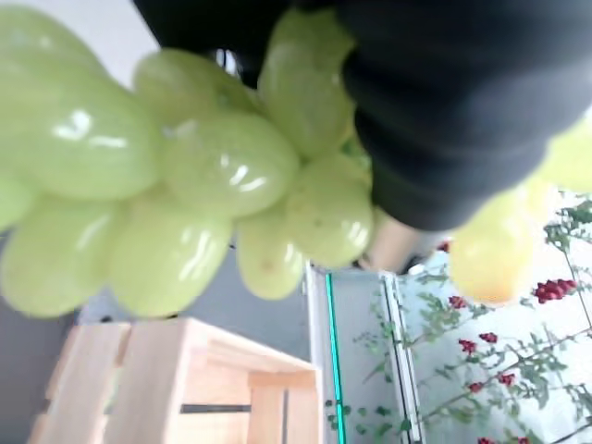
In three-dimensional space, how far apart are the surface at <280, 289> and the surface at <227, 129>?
Roughly 55 mm
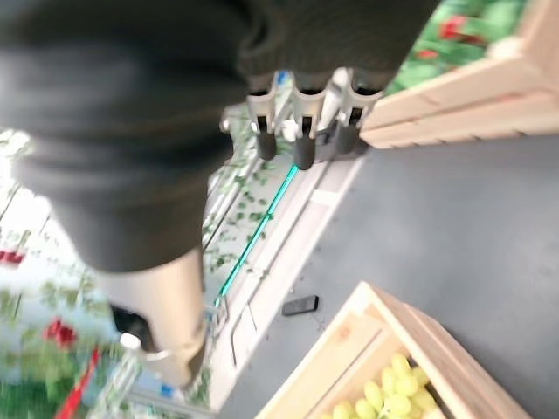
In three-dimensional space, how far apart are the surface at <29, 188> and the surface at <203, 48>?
Roughly 59 mm
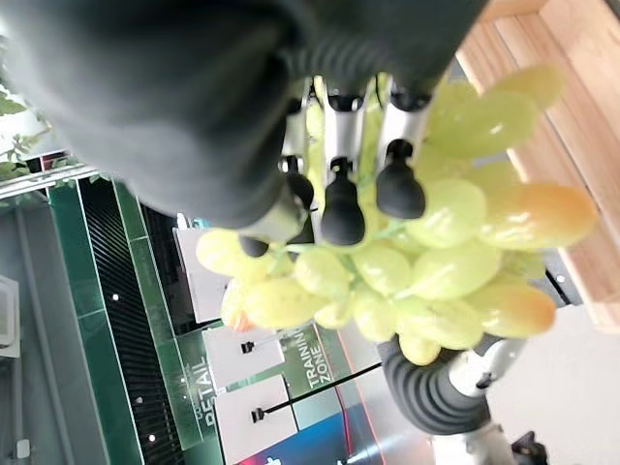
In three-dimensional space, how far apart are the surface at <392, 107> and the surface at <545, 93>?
Roughly 85 mm
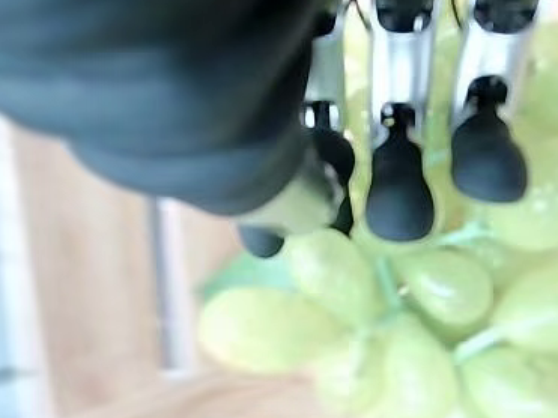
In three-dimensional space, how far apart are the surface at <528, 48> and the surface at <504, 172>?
Roughly 25 mm
